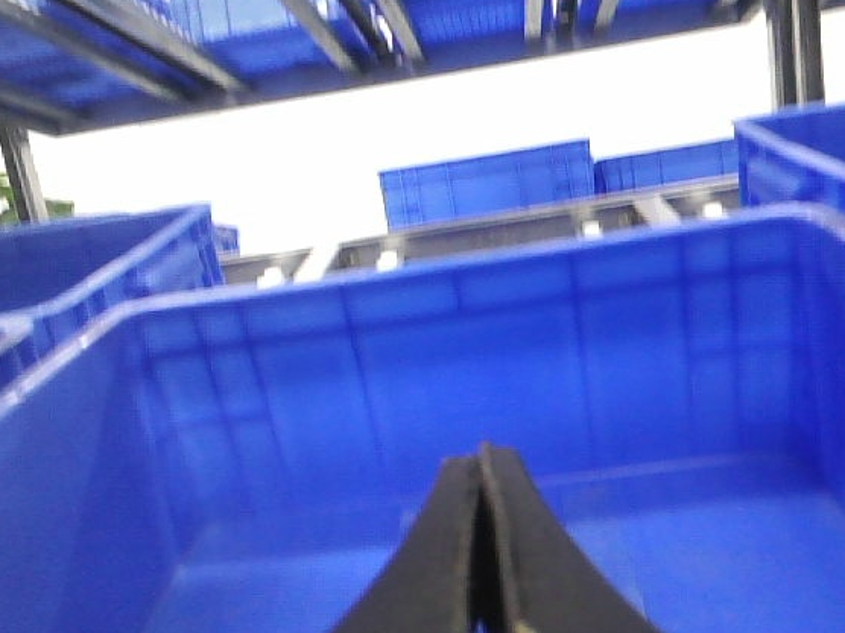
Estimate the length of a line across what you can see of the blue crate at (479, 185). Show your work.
True size ≈ 38.2 cm
Edges: (385, 200), (592, 168)
Apparent size = √((592 - 385)² + (200 - 168)²) = 209 px
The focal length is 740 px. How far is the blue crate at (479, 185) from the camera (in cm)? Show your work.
Distance = focal length · true size / apparent size = 740 · 38.2 / 209 = 135.3 cm
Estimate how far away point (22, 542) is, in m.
0.332
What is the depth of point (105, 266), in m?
0.767
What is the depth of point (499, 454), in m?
0.113
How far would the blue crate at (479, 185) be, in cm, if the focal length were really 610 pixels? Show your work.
Distance = focal length · true size / apparent size = 610 · 38.2 / 209 = 111.5 cm
